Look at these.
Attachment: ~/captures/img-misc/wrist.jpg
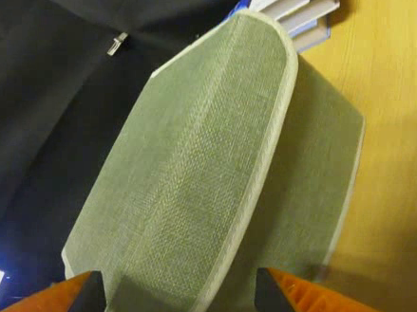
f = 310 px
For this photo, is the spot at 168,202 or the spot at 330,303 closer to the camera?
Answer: the spot at 330,303
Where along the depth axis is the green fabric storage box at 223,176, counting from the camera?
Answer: 0.159 m
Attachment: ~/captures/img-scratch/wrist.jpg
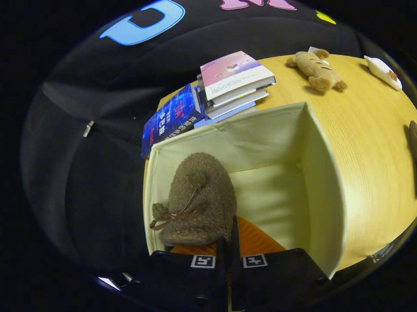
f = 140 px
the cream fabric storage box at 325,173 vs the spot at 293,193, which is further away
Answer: the spot at 293,193
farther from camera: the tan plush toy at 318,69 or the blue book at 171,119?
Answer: the blue book
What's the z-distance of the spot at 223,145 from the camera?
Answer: 0.194 m
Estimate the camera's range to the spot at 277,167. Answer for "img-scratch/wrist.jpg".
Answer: 0.242 m
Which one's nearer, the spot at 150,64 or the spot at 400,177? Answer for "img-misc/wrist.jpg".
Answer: the spot at 400,177
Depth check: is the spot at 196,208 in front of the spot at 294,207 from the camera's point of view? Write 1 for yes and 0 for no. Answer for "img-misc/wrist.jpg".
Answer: 1
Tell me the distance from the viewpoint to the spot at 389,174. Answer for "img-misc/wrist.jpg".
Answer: 0.243 m
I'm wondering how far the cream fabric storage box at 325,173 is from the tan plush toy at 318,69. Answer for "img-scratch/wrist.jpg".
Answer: 0.342 m
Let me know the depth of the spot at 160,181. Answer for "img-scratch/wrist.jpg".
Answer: 0.186 m
